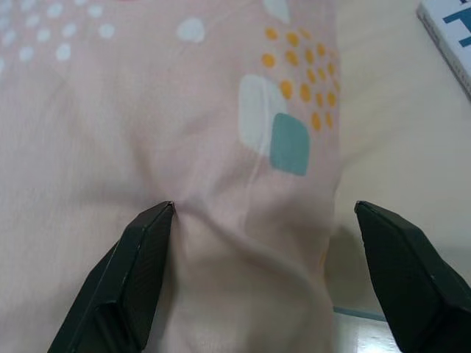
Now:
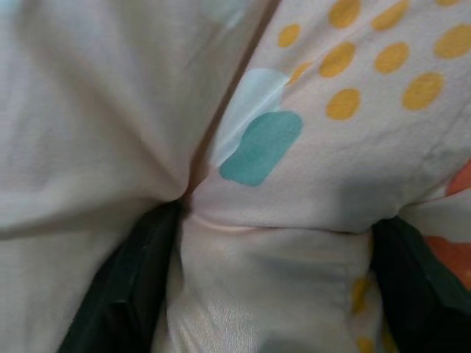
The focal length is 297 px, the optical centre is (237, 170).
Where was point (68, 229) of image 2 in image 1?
out of view
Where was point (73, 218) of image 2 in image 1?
out of view
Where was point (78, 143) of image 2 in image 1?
out of view
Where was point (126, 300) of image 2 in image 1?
on the gripper
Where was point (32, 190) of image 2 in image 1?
out of view
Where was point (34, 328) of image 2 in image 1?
out of view
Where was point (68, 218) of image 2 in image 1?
out of view
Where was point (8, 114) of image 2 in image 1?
out of view
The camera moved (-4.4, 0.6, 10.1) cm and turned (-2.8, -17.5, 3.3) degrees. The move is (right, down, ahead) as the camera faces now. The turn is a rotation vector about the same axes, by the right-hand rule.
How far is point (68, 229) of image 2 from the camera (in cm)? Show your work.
Same point in image 1: out of view, so can't triangulate
Depth ≈ 7.2 cm
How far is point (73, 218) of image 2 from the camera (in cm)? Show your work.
Same point in image 1: out of view, so can't triangulate
Depth ≈ 7.1 cm
